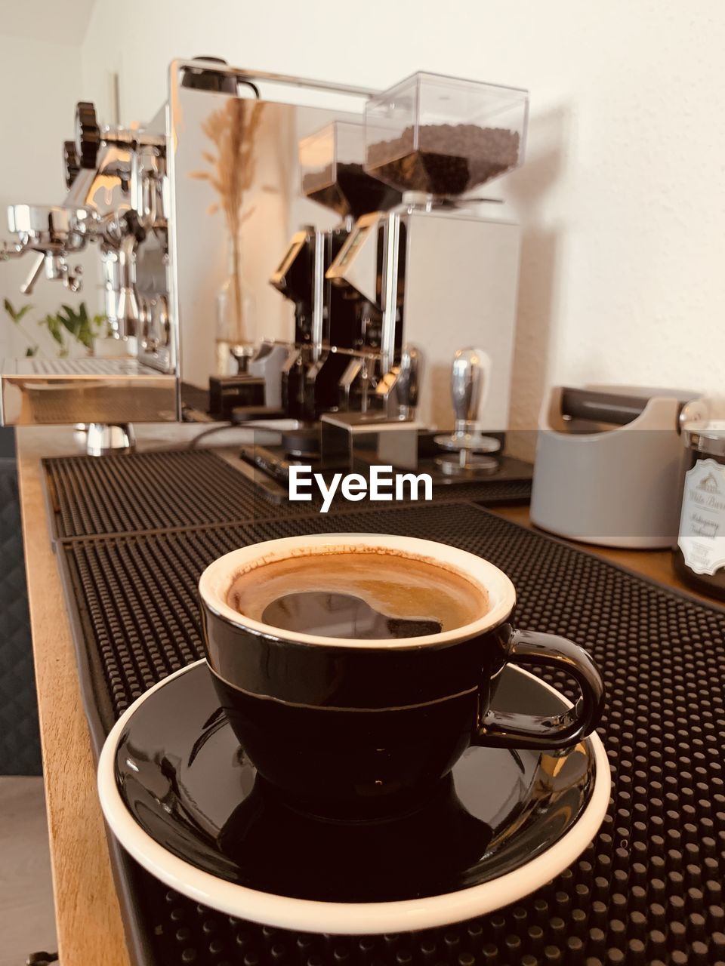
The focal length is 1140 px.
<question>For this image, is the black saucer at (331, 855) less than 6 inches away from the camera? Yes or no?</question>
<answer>No</answer>
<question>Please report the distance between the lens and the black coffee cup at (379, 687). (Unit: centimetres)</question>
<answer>36.1 centimetres.</answer>
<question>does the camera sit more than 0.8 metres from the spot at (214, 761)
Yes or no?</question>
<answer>No</answer>
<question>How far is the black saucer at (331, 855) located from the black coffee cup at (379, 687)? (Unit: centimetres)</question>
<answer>I'd say 5.4 centimetres.</answer>
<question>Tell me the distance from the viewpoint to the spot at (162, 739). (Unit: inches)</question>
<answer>Estimated at 15.5 inches.</answer>
